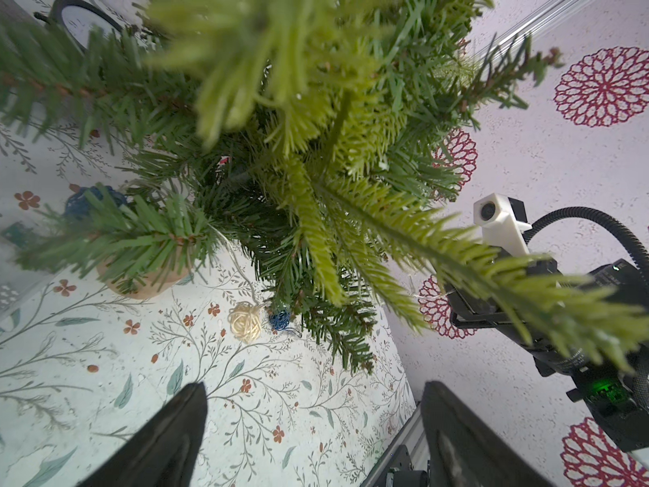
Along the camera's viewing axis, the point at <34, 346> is 20.6 centimeters out.
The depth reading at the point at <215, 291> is 35.0 centimeters.
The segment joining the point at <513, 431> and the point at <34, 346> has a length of 30.6 centimeters.
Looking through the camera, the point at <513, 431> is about 7.3 centimeters away.
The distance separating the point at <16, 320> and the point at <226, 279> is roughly 19.6 centimeters.
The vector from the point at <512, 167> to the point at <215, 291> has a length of 77.7 centimeters.
